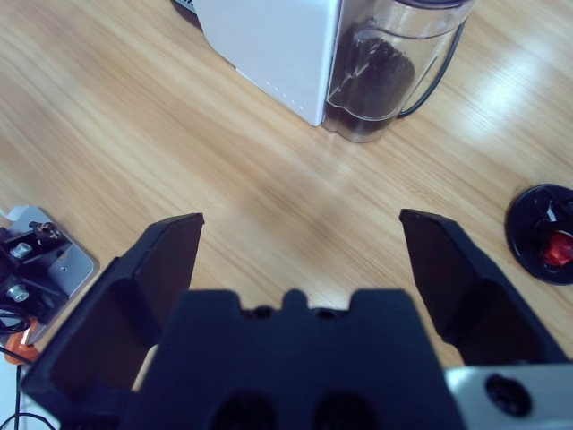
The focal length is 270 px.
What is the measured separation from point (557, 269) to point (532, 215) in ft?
0.200

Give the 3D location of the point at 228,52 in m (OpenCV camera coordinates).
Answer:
(-0.074, -0.199, 0.301)

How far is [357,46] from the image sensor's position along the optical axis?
0.190 metres

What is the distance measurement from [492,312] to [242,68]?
33.7 cm

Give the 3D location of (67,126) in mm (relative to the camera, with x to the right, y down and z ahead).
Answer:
(-269, -120, 311)

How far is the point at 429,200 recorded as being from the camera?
0.966 feet

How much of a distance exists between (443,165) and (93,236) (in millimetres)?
396

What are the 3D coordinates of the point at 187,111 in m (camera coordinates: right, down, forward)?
(-0.125, -0.137, 0.313)

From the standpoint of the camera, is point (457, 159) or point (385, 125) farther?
point (457, 159)

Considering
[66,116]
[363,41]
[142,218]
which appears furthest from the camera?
[66,116]

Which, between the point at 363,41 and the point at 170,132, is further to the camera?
the point at 170,132

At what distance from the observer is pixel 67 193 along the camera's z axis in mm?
296

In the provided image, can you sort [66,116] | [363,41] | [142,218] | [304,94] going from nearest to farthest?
[363,41] < [304,94] < [142,218] < [66,116]

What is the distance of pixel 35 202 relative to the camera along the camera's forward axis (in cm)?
29.5

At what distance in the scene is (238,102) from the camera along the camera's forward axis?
1.034 feet

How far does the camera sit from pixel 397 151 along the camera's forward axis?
11.98 inches

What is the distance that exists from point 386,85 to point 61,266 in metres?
0.358

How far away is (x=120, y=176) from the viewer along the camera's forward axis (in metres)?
0.299

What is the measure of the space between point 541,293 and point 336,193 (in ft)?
0.793

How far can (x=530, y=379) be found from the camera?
1.79 inches

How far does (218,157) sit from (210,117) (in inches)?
1.99

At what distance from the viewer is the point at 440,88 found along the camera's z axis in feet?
1.044

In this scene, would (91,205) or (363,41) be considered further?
(91,205)
